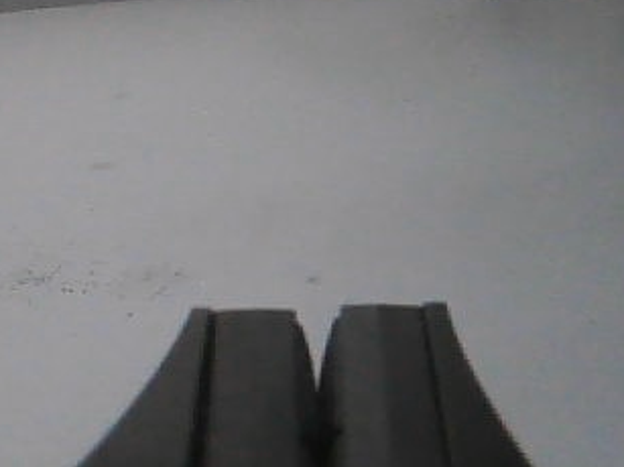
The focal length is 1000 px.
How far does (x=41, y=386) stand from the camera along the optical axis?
1.627 m

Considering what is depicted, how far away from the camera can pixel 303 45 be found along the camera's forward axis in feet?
9.571

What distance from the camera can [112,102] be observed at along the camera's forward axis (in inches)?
103.75

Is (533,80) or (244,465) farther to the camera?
(533,80)

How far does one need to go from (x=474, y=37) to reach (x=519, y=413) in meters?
1.629

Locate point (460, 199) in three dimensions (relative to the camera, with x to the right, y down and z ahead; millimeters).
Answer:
(305, -67, 2041)

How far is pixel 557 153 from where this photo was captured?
7.196 ft

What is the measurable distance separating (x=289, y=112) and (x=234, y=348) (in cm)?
239.0

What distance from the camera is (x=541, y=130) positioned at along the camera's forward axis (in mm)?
2293

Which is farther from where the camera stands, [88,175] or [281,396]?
[88,175]

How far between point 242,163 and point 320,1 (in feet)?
3.992

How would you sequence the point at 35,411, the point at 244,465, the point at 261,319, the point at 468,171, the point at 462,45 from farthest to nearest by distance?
the point at 462,45 > the point at 468,171 > the point at 35,411 > the point at 261,319 > the point at 244,465

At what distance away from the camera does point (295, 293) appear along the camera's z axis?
1.797 m

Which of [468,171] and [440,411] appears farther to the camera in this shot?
[468,171]

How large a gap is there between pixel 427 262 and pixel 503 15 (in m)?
1.437

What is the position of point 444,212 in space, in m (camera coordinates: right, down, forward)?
(0.266, -0.042, 2.005)

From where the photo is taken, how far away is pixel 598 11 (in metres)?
2.984

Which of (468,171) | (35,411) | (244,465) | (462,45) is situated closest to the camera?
(244,465)

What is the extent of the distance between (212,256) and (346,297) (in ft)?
1.070

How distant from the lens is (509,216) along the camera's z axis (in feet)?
6.457

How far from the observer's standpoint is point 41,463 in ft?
4.842

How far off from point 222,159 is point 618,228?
889 millimetres

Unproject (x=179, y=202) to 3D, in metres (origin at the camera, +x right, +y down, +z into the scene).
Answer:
(-0.277, -0.066, 2.126)
